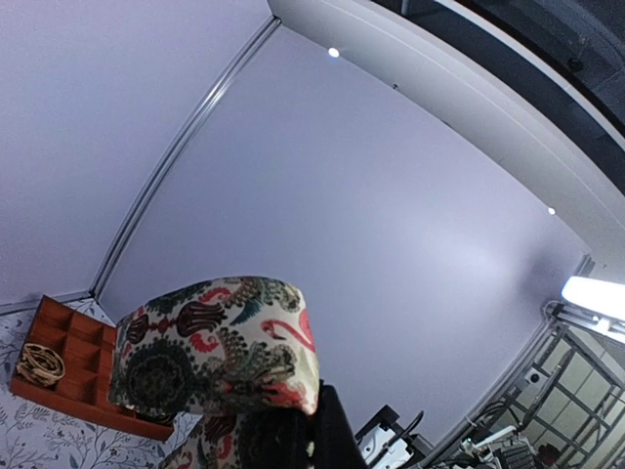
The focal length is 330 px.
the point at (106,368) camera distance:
593 mm.
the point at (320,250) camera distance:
766 mm.
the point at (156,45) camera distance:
554 mm.
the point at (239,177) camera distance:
807 mm.
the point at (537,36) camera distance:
1525 mm.
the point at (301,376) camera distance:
82 mm.
